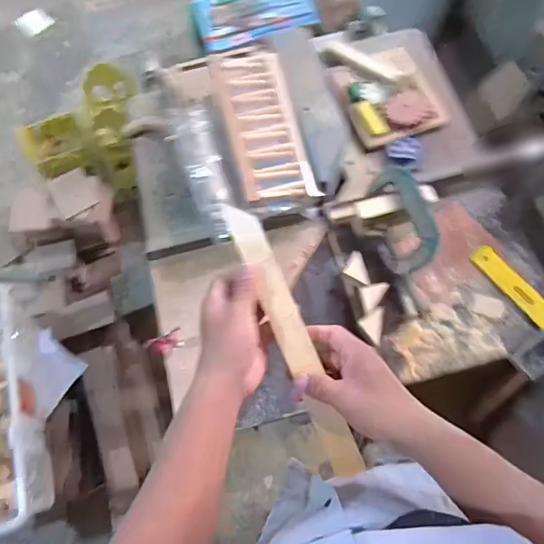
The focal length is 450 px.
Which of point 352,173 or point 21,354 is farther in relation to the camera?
point 21,354

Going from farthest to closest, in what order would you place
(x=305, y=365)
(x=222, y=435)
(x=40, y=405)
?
(x=40, y=405) > (x=305, y=365) > (x=222, y=435)

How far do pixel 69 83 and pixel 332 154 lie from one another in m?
1.58

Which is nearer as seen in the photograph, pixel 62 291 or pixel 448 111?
pixel 448 111

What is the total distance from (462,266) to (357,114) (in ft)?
1.10

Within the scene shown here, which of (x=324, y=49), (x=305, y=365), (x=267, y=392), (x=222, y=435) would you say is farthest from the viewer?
(x=324, y=49)

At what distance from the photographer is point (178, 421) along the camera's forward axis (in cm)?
40.6

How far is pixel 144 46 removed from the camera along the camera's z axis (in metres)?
1.89

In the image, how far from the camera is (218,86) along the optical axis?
746 millimetres

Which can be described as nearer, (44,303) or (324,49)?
(324,49)

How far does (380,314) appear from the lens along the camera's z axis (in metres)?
0.66

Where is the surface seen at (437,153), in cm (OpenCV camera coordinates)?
(30.6, -21.9, 82.5)

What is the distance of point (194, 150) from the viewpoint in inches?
28.88

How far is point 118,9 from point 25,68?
68.4 cm

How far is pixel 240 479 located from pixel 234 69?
109.6 cm

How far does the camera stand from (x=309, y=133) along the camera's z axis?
72.1cm

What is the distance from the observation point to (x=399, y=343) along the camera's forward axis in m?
0.68

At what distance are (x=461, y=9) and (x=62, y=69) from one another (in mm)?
1673

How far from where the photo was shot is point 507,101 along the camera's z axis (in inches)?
44.37

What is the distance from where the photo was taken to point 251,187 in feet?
2.24

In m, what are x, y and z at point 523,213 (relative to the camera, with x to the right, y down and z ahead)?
(0.562, -0.132, 0.997)

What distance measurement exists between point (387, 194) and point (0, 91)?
1758 mm

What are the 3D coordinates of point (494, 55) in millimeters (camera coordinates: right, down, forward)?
(778, -758, 1560)
